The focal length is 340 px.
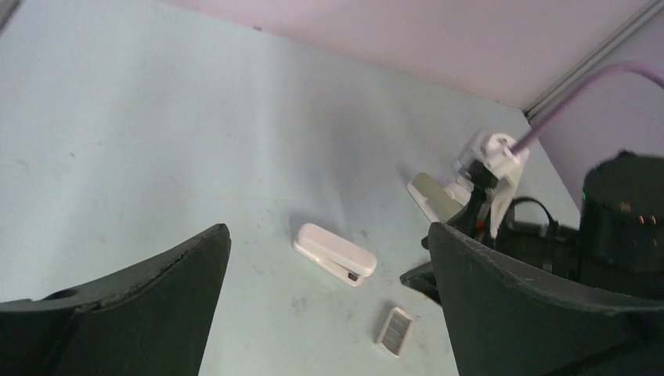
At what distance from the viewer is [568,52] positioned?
838mm

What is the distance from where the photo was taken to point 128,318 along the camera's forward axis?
0.244 ft

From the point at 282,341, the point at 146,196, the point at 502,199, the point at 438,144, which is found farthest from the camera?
the point at 438,144

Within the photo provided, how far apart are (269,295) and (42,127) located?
0.337 meters

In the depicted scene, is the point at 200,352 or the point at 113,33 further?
the point at 113,33

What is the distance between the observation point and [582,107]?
0.880 meters

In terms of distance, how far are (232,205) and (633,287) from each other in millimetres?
403

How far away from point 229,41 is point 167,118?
22.6 cm

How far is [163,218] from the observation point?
0.397m

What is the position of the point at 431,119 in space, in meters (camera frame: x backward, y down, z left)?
(-0.744, -0.153, -0.214)

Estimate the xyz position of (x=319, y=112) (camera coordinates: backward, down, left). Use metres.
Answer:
(-0.608, -0.138, 0.026)

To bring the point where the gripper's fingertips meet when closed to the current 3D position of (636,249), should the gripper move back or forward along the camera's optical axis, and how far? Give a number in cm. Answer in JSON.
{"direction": "forward", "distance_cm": 5.9}

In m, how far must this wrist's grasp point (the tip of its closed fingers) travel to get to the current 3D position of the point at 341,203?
0.368

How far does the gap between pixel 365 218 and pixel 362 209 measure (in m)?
0.016

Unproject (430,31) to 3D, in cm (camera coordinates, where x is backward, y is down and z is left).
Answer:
(-73.3, -34.4, -21.0)

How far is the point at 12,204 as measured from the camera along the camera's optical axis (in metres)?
0.344

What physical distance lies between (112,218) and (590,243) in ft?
1.475

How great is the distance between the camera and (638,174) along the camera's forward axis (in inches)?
8.35

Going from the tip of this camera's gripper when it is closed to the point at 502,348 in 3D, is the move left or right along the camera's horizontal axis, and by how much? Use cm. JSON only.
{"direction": "right", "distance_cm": 4.5}

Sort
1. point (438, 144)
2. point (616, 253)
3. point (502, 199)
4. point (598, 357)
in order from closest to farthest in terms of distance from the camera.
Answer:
point (598, 357) → point (616, 253) → point (502, 199) → point (438, 144)

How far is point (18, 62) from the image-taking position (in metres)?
0.430

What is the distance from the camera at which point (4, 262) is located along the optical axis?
0.317 meters

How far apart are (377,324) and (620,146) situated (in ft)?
2.533

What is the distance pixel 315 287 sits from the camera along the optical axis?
0.428 m

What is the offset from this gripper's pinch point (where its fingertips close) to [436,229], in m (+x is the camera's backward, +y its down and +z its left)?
(0.010, -0.001, -0.045)

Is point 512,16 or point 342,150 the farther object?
point 512,16

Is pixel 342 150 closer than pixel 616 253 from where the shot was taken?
No
